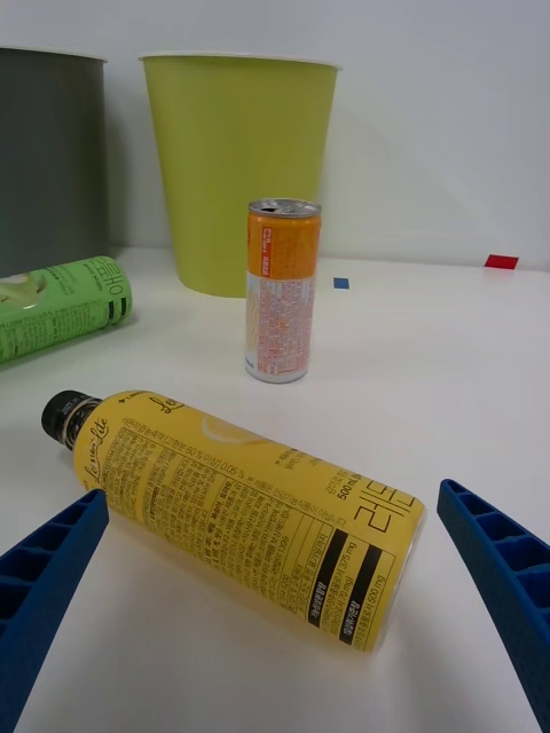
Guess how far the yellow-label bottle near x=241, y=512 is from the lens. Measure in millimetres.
180mm
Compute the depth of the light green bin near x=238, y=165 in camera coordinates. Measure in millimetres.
427mm
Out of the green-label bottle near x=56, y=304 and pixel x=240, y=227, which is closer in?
the green-label bottle near x=56, y=304
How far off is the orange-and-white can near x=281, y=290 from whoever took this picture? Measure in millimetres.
317mm
